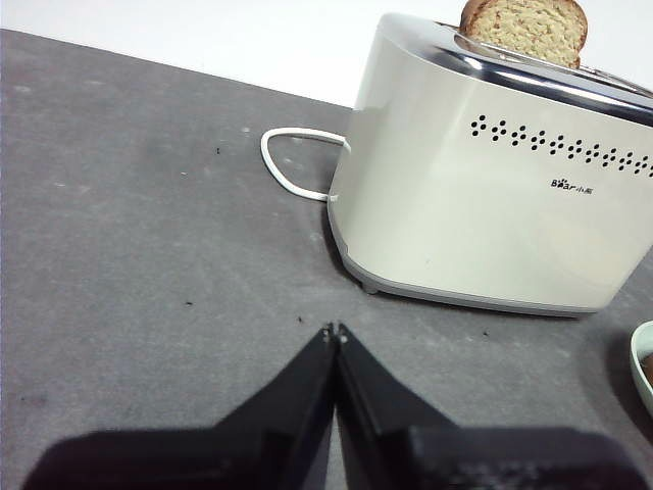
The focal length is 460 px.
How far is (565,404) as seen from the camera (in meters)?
0.315

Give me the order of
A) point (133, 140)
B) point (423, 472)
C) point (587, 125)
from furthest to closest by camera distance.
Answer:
point (133, 140) → point (587, 125) → point (423, 472)

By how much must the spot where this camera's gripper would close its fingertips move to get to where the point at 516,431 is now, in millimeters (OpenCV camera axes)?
(22, -4, -76)

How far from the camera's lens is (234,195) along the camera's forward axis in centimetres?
42.9

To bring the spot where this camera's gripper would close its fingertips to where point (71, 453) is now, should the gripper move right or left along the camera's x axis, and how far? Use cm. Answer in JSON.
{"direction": "left", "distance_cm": 3.0}

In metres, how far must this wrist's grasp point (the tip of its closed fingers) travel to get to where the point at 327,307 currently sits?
0.200

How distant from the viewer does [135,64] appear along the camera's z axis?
660mm

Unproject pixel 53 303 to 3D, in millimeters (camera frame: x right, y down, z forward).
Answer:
(-163, 34, 271)

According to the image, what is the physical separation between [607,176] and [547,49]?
0.393 feet

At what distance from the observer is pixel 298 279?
13.80 inches

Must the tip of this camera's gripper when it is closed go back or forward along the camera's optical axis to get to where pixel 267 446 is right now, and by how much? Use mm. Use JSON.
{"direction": "back", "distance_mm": 75}

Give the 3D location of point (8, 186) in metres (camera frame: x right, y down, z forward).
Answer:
(-0.245, -0.045, 0.351)

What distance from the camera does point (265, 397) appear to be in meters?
0.089

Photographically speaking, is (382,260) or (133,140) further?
(133,140)

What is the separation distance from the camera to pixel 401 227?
0.318 m

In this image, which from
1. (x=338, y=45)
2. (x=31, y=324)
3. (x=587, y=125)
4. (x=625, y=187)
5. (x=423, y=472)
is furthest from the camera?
(x=338, y=45)

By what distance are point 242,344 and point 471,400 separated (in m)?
0.149

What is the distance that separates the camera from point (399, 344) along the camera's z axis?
0.320 m

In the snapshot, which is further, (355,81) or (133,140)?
(355,81)

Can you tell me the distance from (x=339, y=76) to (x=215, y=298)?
1.810 feet

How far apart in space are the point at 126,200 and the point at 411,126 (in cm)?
23.7

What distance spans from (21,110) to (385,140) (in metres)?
0.378

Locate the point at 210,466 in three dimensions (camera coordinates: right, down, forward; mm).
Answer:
(-14, 25, 52)

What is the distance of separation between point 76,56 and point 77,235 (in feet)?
1.378

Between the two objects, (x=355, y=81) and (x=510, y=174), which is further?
(x=355, y=81)

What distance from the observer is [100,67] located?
0.611 m

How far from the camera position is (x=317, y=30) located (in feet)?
2.342
